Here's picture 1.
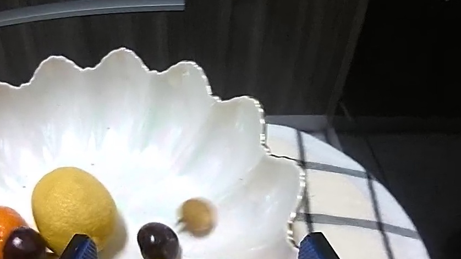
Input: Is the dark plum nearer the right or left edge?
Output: left
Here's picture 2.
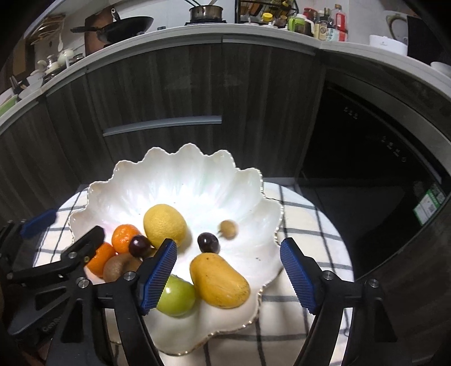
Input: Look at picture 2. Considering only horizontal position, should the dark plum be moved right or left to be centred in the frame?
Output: right
